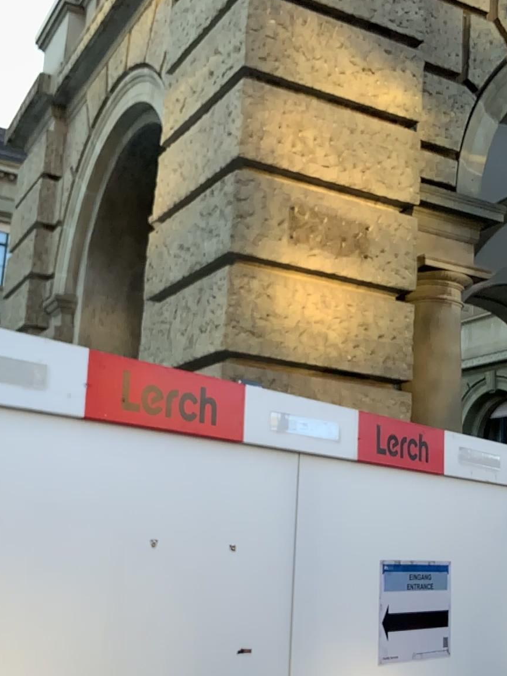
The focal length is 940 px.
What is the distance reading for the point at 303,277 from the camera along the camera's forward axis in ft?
16.0

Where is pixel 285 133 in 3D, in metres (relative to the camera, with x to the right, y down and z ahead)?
(0.17, -1.08, 4.99)

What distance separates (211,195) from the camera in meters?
5.00

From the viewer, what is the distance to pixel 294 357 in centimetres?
478

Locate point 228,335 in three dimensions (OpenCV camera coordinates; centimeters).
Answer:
(-12, -1, 470)

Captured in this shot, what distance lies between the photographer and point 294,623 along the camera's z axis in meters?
2.43

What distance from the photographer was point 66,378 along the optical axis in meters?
1.95

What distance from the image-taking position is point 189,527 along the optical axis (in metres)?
2.18

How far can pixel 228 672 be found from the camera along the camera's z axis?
2.24m

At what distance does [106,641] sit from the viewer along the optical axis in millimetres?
1961

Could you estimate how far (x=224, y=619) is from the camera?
2240 mm

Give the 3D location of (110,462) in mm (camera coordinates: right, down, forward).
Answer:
(-306, 266, 2020)
